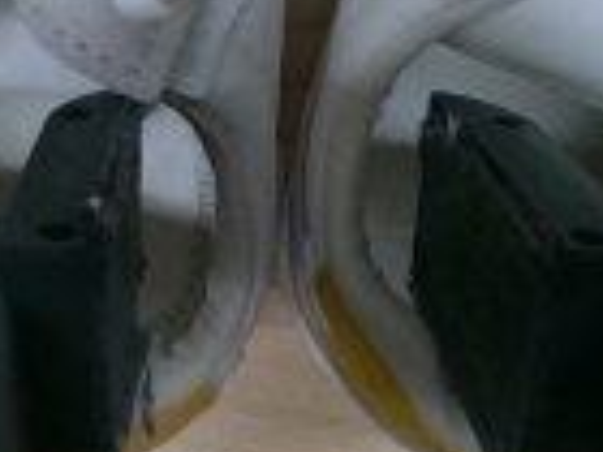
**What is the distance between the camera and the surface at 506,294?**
Around 8.8 centimeters

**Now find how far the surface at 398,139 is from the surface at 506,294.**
Around 7.9 centimeters

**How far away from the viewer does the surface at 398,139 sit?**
Around 16.4 centimeters

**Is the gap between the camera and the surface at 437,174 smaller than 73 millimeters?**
No

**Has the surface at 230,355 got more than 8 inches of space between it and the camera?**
No

